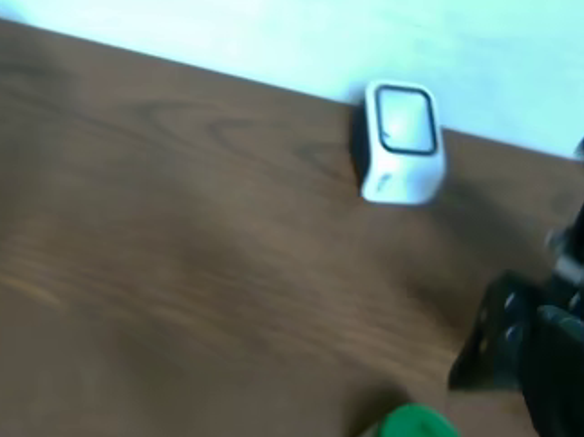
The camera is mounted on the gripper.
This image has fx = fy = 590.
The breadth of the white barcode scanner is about 10 cm.
